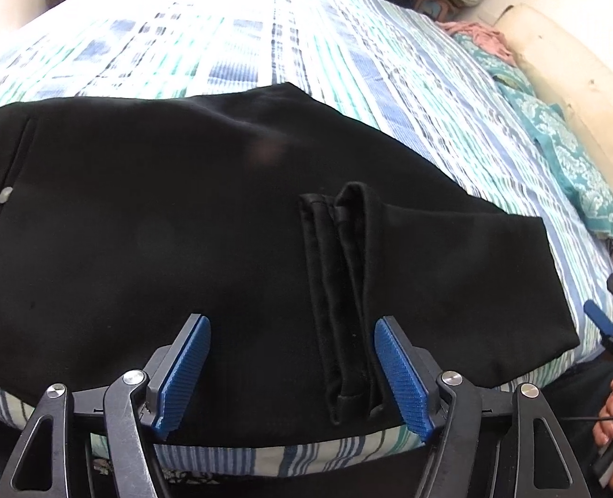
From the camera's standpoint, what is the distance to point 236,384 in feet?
0.402

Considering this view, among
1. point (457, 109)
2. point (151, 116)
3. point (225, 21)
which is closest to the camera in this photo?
point (151, 116)

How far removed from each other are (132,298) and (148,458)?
90 mm

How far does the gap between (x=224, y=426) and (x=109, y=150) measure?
164mm

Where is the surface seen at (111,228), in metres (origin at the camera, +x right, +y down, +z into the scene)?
(-0.103, -0.010, 0.127)

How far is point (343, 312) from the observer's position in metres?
0.143

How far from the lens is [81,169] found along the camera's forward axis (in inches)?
4.96

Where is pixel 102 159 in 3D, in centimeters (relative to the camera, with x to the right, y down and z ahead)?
(-11.9, -5.2, 13.3)

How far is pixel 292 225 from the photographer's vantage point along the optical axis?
166mm

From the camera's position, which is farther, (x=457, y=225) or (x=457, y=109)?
(x=457, y=109)

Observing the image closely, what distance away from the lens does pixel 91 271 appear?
0.115 meters

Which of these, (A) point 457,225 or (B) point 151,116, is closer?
(B) point 151,116

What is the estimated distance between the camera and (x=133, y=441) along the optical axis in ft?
0.151

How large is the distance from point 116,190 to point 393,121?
31.3 cm

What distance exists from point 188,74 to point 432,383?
1.070 ft

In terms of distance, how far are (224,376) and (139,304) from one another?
0.172ft

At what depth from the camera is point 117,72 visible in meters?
0.227

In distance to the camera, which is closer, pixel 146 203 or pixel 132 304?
pixel 132 304

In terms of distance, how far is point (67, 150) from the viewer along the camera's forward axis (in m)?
0.122

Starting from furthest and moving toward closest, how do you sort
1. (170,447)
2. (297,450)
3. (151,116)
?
(151,116) > (297,450) > (170,447)

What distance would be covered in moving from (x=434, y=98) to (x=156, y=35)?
0.481m

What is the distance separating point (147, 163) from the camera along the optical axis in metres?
0.145

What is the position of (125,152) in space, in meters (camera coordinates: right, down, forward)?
(-0.107, -0.057, 0.140)
